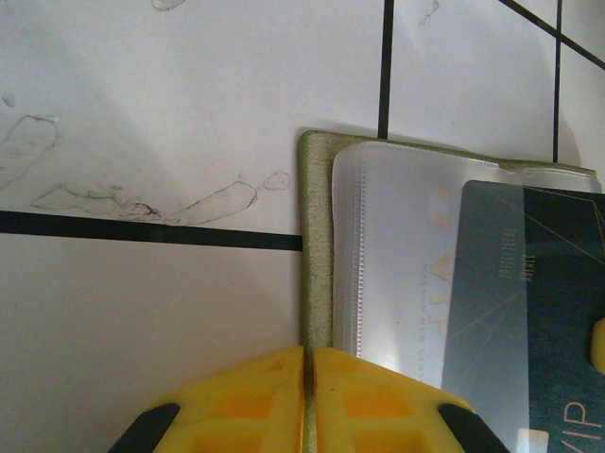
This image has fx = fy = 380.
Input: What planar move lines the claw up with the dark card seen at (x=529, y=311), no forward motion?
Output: 2.6in right and 0.1in up, then it's aligned.
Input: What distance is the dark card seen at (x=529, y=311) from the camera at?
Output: Roughly 4.2in from the viewpoint.
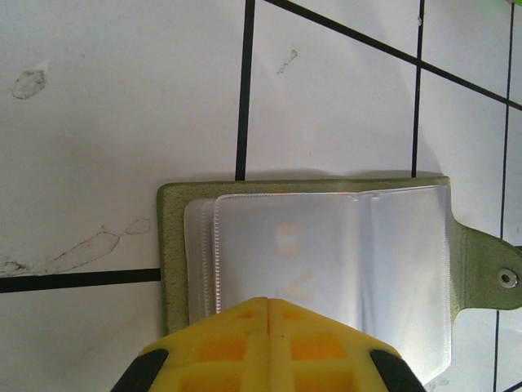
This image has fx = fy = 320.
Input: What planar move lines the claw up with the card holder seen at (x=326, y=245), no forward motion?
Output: 0.9in right and 0.1in up, then it's aligned.
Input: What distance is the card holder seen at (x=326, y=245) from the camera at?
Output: Roughly 4.7in from the viewpoint.
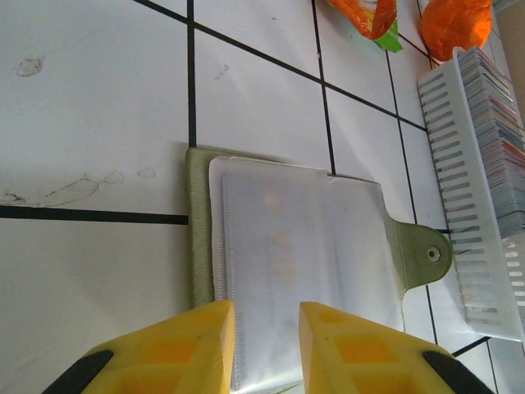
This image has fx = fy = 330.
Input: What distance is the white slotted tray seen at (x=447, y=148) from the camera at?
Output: Roughly 11.7in from the viewpoint.
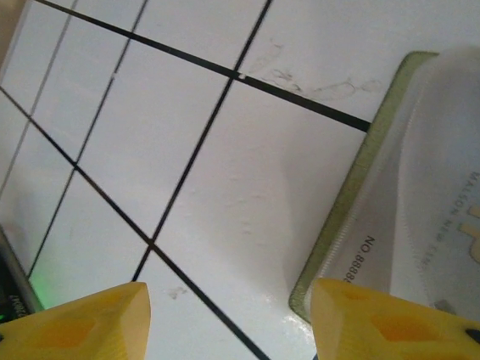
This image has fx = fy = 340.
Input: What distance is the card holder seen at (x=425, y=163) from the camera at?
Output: Roughly 4.1in from the viewpoint.
